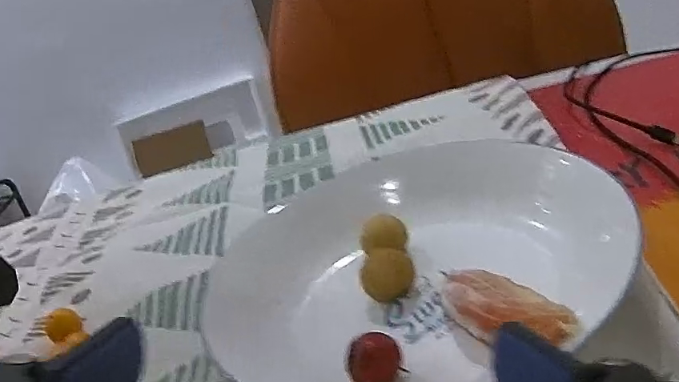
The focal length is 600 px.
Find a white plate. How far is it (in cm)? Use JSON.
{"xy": [536, 215], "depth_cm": 29.4}
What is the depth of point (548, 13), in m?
0.743
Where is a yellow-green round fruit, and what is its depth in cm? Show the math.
Position in the image: (388, 270)
Edge pixels: (360, 275), (414, 275)
Apparent size = 414 - 360 = 54 px
True size: about 2.6 cm
Depth = focal length * true size / apparent size = 600 * 2.6 / 54 = 28.9 cm
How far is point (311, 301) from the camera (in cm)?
31.1
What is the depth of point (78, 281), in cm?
41.3
